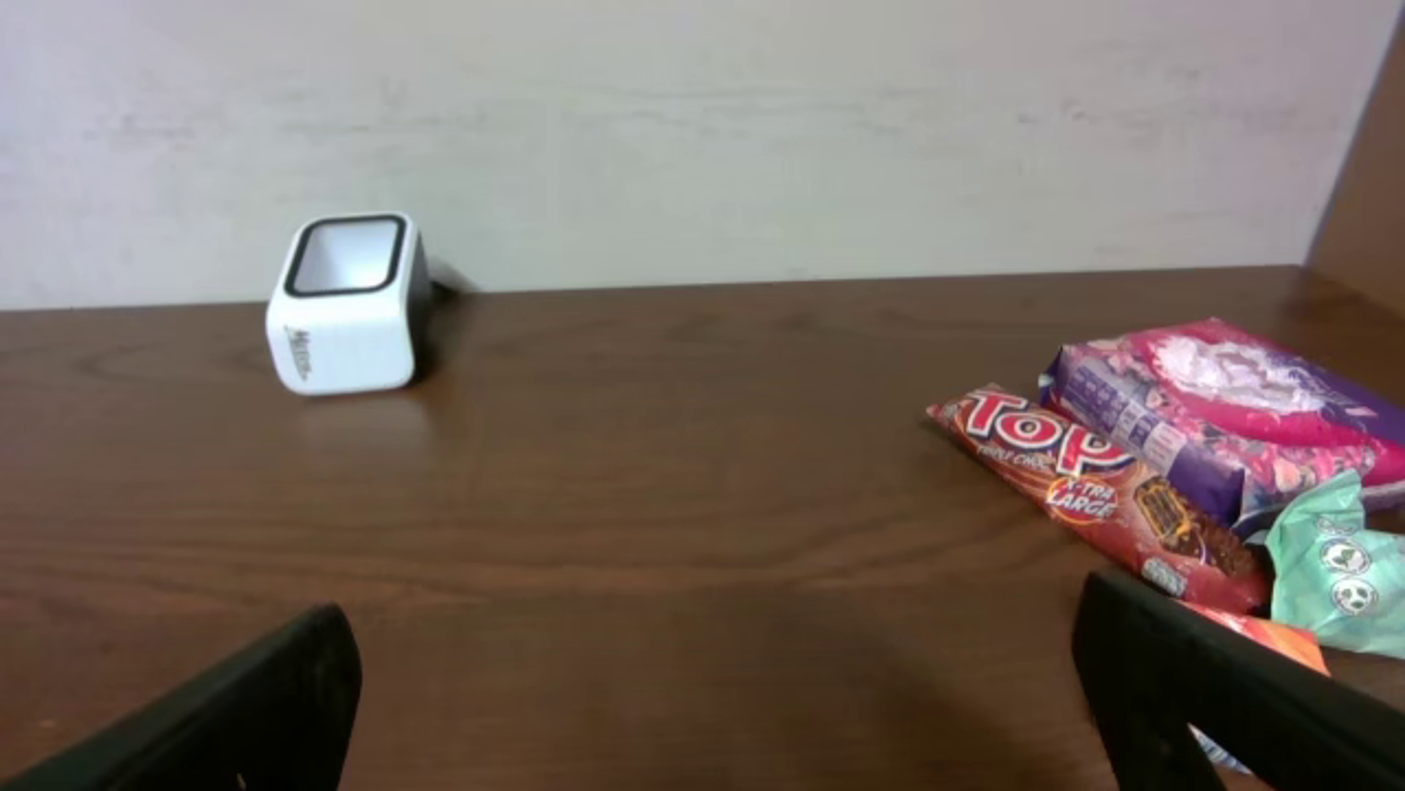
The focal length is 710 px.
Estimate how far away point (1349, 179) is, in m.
0.58
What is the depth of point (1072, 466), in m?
0.35
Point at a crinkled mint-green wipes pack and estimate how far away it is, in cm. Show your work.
Position in the image: (1340, 561)
Endpoints: (1335, 477), (1335, 647)
Size in the image = 647 - 477 = 170 px
Physical size: about 6.7 cm
Depth = focal length * physical size / size in the image = 710 * 6.7 / 170 = 28.0 cm
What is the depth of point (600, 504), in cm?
37.3
